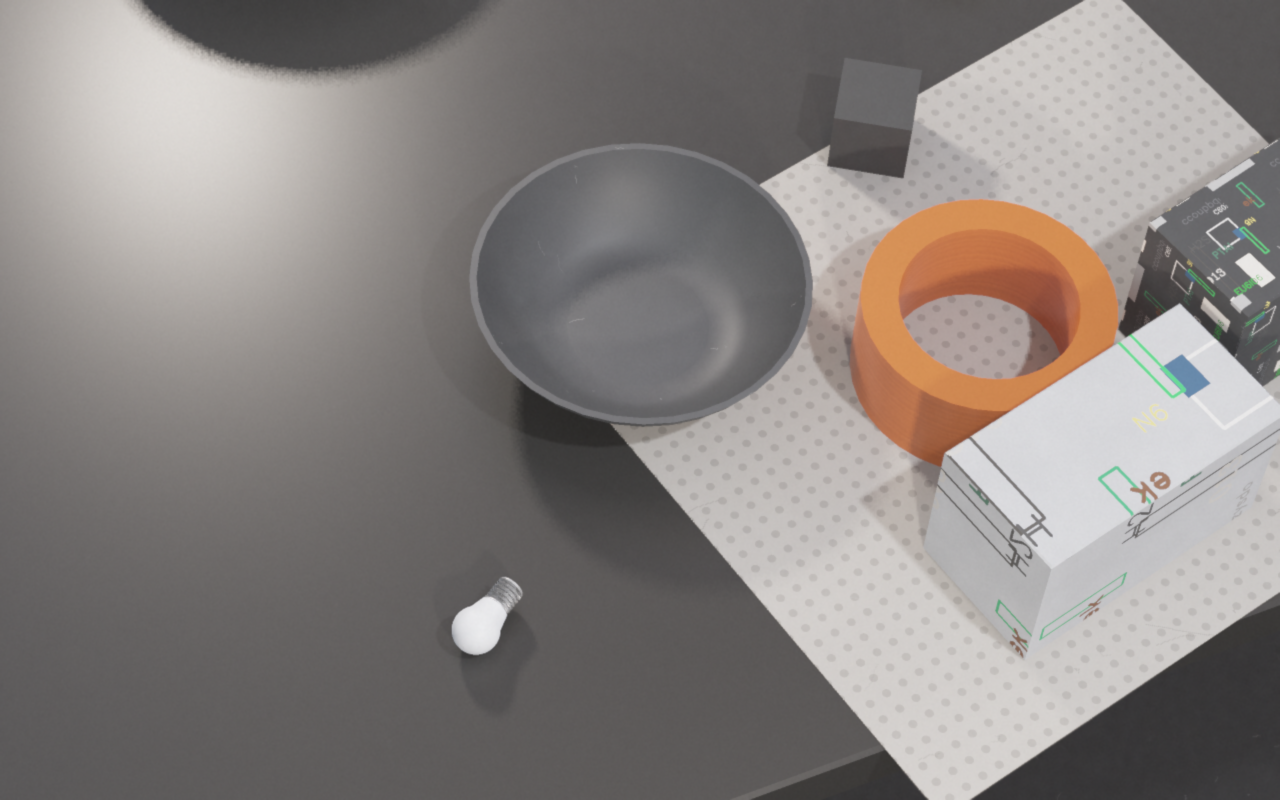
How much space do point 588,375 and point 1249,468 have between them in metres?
0.277

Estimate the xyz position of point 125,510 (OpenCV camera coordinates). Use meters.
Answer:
(-0.211, 0.045, 1.330)

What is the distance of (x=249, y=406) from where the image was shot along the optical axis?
1.360m

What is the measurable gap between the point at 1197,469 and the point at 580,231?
0.293 m

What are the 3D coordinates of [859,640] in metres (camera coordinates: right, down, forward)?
(0.089, 0.097, 1.310)

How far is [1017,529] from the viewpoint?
125.5 cm

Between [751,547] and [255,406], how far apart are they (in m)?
0.217

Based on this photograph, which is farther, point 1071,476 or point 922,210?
point 922,210

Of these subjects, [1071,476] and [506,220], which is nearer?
[1071,476]

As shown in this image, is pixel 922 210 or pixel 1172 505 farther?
pixel 922 210

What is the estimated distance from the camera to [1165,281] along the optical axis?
134.7 centimetres

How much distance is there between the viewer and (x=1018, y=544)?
4.133 feet

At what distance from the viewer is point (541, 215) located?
139.1cm

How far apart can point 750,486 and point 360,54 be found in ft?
0.931

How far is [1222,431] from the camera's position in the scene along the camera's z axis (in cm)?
128.4

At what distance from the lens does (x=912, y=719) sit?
1291 mm

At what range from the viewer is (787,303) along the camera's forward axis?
1.368m

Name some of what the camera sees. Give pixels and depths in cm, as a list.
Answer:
- cube (874, 118): 141.4 cm
